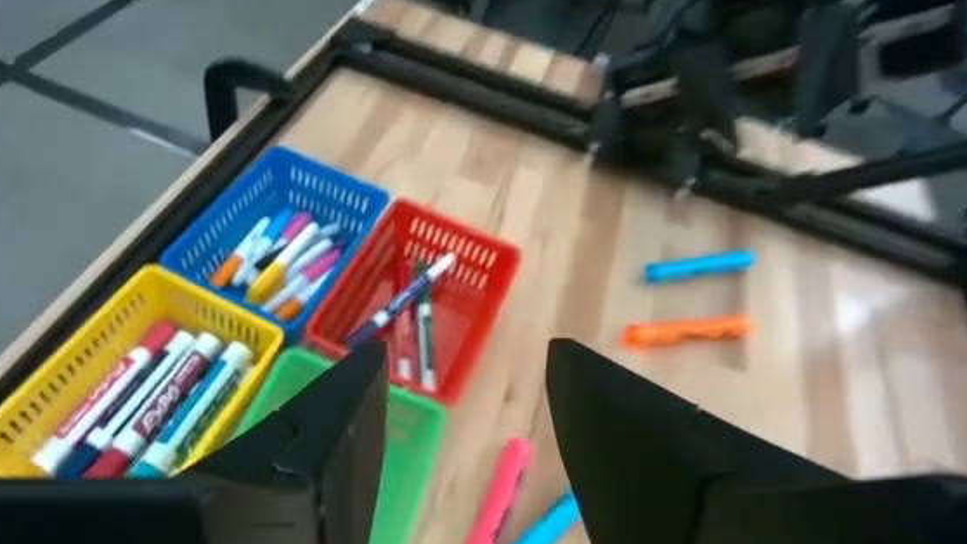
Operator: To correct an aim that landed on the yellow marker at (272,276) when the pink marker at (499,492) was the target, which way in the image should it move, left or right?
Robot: right
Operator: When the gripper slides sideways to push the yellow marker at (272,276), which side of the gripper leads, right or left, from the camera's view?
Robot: left
